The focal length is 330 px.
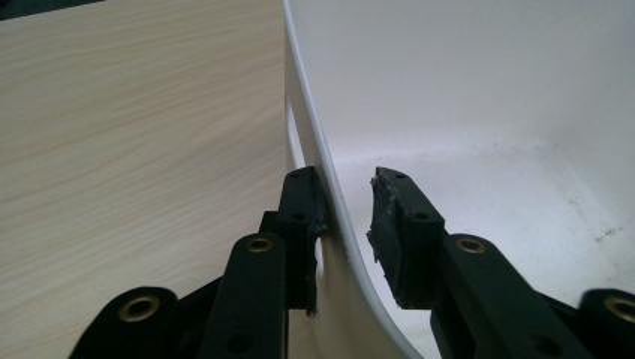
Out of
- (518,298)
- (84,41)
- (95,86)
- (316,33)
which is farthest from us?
(84,41)

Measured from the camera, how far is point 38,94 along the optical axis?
279 mm

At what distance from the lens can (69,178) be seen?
23.6 cm

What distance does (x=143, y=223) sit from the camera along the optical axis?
22.2 cm

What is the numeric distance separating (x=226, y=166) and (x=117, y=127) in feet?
0.33

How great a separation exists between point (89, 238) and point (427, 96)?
0.842 ft

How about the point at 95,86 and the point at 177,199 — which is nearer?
the point at 177,199

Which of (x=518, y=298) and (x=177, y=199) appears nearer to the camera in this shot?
(x=518, y=298)

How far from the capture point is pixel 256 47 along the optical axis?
34.4 centimetres

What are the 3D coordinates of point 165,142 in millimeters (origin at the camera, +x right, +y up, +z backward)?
(-123, 30, -262)

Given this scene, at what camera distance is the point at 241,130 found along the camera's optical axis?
276 mm

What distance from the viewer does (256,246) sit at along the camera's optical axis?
0.07 metres

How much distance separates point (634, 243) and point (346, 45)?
0.24 m

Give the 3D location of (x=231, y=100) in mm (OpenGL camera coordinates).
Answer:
(-78, 72, -296)

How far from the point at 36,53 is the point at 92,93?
0.09 meters

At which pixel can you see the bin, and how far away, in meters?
(450,90), 0.246 meters

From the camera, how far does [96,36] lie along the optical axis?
32.9 centimetres

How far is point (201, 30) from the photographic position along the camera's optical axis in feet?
1.15
